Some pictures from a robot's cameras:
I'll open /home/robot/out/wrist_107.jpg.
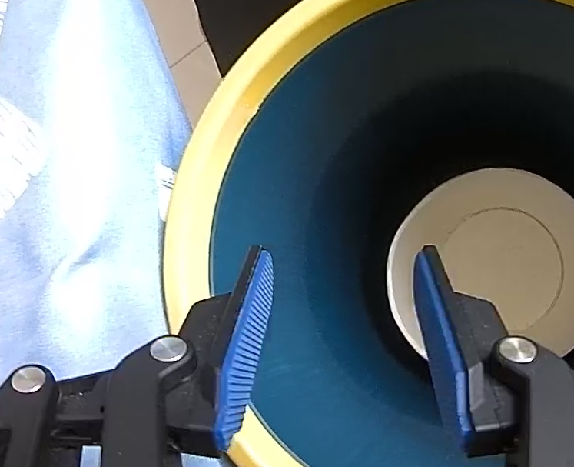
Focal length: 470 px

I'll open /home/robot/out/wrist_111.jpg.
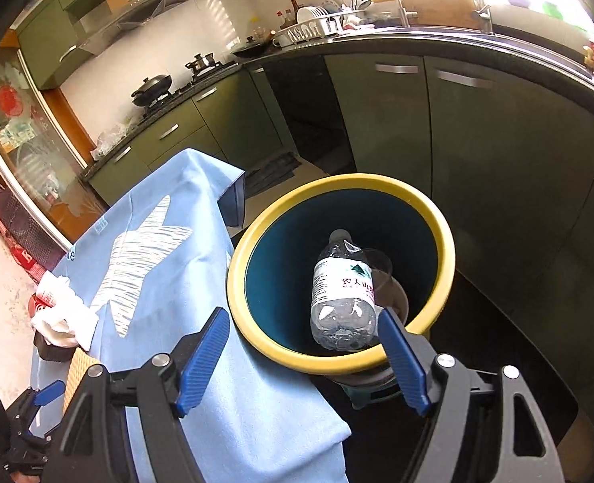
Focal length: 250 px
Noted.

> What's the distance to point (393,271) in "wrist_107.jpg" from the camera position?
284 millimetres.
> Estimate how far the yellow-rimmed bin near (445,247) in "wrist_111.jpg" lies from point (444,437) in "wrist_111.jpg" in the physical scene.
183 millimetres.
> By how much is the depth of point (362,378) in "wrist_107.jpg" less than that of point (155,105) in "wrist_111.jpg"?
1076 millimetres.
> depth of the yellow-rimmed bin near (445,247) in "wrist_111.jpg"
188 millimetres.
